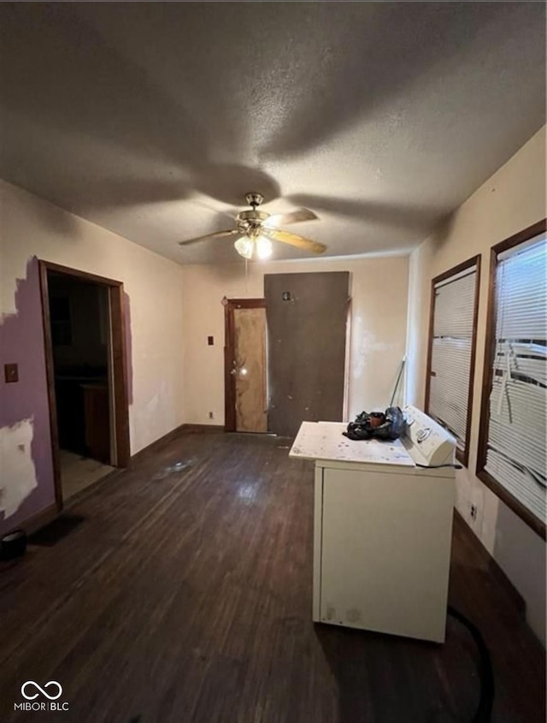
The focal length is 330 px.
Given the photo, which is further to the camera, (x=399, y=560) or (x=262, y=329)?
(x=262, y=329)

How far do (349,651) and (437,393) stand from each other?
2.09m

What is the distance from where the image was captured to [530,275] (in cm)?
169

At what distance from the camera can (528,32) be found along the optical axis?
1.09 metres

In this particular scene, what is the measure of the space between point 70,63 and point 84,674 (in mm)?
2425

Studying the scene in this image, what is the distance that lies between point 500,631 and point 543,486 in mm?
749

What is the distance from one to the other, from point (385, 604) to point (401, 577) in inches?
6.4

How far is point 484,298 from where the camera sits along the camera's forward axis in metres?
2.13

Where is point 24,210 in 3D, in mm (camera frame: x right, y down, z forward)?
(-1717, -1037, 2275)

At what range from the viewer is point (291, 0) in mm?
984

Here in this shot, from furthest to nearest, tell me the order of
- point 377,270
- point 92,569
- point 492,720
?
1. point 377,270
2. point 92,569
3. point 492,720

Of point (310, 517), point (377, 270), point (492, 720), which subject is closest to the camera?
point (492, 720)

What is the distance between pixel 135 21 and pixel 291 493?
308 cm

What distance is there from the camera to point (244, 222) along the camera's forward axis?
2.41 meters

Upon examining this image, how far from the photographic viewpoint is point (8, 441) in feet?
7.29

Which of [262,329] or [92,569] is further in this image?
[262,329]

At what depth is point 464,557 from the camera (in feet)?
6.98

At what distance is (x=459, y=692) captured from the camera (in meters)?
1.33

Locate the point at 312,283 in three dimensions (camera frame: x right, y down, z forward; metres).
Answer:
(0.52, -1.04, 4.43)

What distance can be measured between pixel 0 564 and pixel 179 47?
2864 millimetres

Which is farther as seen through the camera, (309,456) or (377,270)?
(377,270)

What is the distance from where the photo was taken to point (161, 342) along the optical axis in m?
4.22

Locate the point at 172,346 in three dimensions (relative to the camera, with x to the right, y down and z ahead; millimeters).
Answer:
(-1383, -198, 4508)
